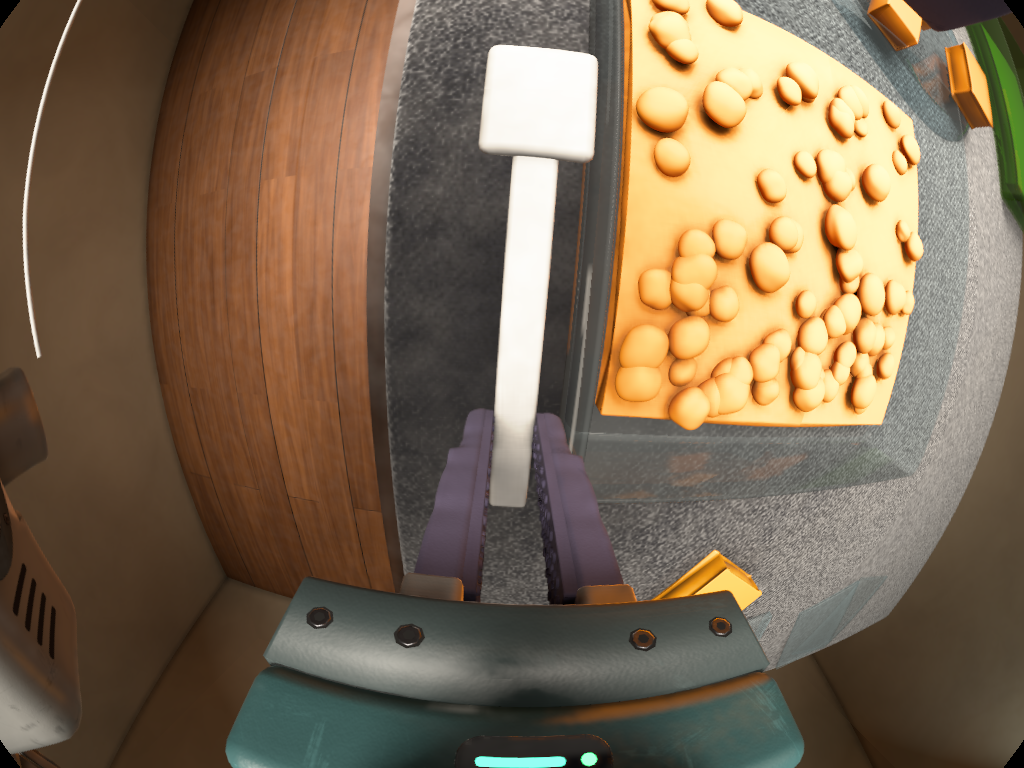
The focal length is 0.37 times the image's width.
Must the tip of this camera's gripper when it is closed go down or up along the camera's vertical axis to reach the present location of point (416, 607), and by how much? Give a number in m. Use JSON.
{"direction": "down", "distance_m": 0.017}

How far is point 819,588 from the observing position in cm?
40.2

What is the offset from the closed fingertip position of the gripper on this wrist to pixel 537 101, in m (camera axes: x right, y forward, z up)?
(0.009, -0.052, 0.127)

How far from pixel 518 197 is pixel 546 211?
12mm

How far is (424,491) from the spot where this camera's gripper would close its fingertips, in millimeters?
187

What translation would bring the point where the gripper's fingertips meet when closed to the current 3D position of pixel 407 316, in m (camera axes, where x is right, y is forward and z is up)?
(-0.078, 0.102, 0.070)

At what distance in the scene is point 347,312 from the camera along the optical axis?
0.988 metres

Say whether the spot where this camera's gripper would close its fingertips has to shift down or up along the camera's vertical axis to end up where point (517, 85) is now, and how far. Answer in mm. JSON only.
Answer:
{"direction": "up", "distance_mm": 134}

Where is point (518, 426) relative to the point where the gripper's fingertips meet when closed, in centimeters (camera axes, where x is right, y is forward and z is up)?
(0.2, -0.6, 0.1)

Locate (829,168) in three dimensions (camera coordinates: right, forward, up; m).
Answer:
(0.248, 0.184, 0.168)

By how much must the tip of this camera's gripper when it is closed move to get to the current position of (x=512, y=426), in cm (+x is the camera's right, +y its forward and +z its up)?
(-0.1, -0.6, 0.1)

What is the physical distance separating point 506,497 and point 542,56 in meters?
0.195

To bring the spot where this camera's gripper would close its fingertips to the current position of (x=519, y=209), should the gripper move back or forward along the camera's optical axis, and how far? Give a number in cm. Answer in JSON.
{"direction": "back", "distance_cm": 3.4}

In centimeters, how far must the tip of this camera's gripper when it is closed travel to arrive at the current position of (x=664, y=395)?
14.3

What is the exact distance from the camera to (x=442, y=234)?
25.0 centimetres

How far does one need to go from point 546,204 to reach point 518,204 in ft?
0.035

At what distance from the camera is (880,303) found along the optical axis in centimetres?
20.8

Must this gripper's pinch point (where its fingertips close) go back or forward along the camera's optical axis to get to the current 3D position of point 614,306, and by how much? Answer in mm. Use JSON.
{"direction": "forward", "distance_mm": 90}

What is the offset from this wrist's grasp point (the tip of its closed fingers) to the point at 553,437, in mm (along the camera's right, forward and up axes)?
(15, -26, -1)

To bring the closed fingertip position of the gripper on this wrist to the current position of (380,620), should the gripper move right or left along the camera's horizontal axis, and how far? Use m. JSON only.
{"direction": "left", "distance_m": 0.022}
